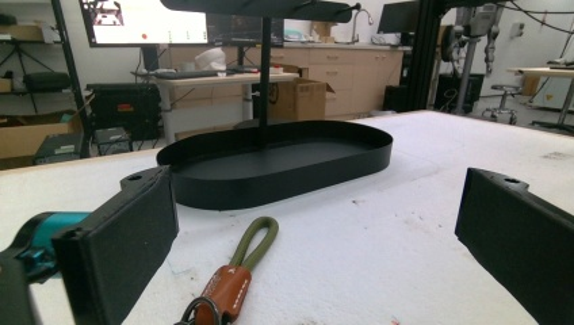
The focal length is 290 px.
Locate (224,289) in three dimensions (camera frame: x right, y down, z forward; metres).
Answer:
(-0.034, 0.068, 0.158)

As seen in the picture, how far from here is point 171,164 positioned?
341 mm

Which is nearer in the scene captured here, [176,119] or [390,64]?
[176,119]

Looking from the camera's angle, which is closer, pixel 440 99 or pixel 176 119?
pixel 176 119

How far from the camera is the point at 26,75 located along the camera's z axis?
7.080 feet

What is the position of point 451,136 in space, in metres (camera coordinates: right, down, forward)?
(0.284, -0.046, 0.506)

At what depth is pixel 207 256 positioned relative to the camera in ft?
0.670

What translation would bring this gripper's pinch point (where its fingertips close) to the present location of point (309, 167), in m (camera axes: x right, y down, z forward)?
(0.012, -0.003, 0.175)

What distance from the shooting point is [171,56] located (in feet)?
7.055

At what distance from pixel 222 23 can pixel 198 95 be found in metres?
0.850

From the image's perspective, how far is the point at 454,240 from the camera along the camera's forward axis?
0.226 meters

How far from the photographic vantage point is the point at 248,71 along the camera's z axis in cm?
173.5

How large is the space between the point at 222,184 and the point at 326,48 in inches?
105.28

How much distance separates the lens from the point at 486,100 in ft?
11.589

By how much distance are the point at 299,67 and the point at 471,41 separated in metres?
1.774

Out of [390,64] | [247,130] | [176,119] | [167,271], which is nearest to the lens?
[167,271]

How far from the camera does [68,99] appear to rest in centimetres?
238.9

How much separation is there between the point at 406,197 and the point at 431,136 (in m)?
0.260

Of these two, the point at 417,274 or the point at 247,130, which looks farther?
the point at 247,130

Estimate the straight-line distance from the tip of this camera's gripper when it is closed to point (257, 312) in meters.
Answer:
0.093

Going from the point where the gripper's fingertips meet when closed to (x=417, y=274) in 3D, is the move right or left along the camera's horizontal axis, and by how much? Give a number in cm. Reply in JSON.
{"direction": "right", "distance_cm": 7.6}

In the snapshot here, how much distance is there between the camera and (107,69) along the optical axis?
258.5cm

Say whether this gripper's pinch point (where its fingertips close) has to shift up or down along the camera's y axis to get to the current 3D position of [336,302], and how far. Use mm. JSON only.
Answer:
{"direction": "down", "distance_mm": 73}

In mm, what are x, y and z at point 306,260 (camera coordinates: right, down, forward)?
(13, 67, 202)

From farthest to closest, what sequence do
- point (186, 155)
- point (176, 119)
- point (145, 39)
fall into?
1. point (176, 119)
2. point (145, 39)
3. point (186, 155)

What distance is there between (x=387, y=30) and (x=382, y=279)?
322.6cm

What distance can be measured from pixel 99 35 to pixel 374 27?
269.2 cm
